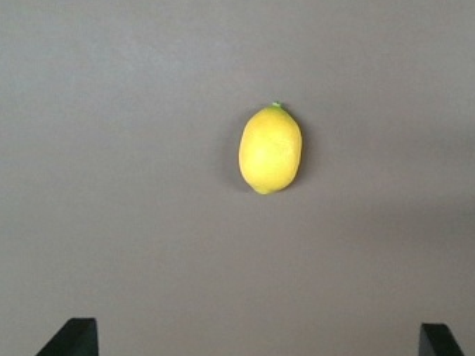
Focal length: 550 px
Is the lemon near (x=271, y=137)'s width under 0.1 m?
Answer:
Yes.
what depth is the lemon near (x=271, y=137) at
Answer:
528 mm.
